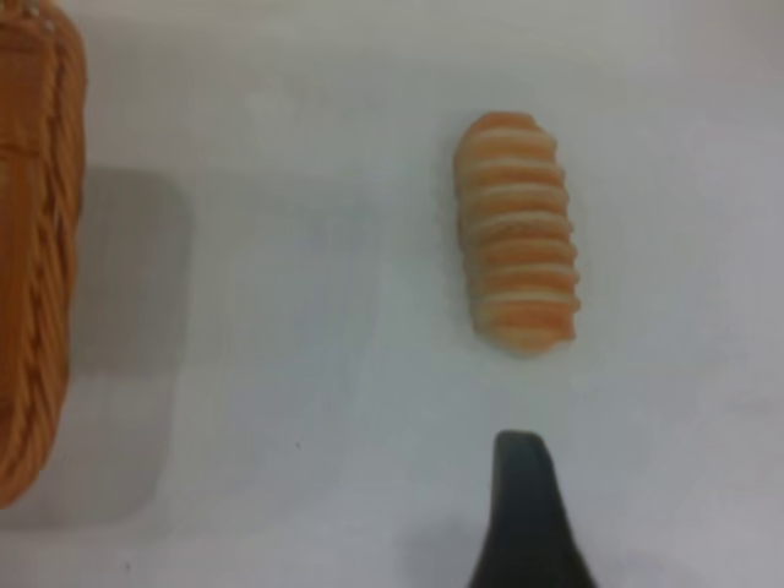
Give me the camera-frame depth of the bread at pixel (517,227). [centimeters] 40.9 centimeters
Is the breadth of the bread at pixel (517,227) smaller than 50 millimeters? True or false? false
